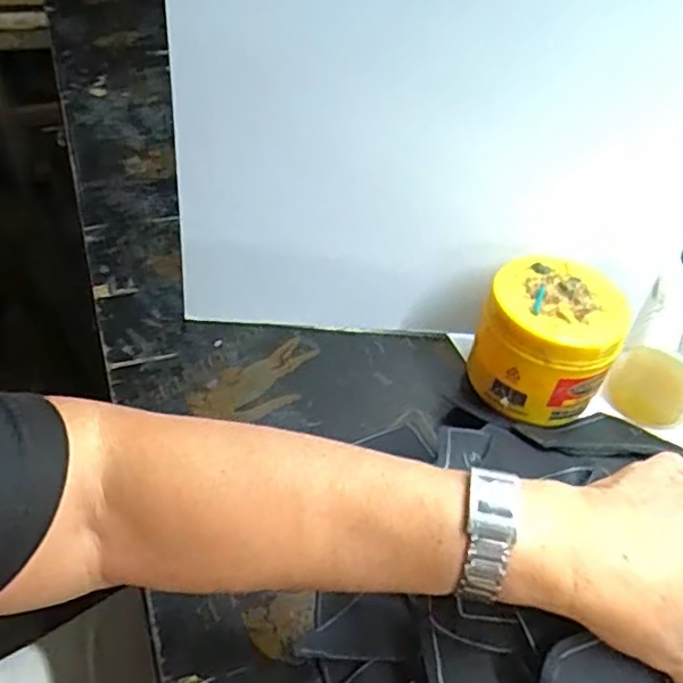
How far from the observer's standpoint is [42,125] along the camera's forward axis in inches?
75.24

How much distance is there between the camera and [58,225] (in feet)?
4.228

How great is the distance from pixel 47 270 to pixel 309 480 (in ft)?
2.988

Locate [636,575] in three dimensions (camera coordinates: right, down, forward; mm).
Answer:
(121, 96, 279)

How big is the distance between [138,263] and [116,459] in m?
0.353

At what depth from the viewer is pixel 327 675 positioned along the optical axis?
14.05 inches

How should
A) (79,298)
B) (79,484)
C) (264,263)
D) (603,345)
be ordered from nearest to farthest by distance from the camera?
(79,484)
(603,345)
(264,263)
(79,298)

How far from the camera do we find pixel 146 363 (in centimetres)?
51.2

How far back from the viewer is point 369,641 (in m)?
0.360

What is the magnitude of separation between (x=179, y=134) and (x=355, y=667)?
328 millimetres

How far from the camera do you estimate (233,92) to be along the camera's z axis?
15.95 inches

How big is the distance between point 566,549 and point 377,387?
247 millimetres

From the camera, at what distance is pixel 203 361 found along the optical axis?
0.515 meters

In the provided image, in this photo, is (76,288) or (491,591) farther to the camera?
(76,288)

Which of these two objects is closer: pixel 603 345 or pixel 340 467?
pixel 340 467

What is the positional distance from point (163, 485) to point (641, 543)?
201mm

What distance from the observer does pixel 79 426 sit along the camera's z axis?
0.280 m

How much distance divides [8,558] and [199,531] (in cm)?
6.9

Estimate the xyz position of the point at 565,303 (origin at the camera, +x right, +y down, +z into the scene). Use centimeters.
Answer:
(14.9, -2.5, 45.3)

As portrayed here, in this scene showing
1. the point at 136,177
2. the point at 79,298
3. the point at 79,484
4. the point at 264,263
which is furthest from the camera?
the point at 79,298

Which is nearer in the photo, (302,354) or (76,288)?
(302,354)

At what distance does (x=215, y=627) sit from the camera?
0.375 meters

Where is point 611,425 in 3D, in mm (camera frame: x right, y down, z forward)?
(196, 61, 492)
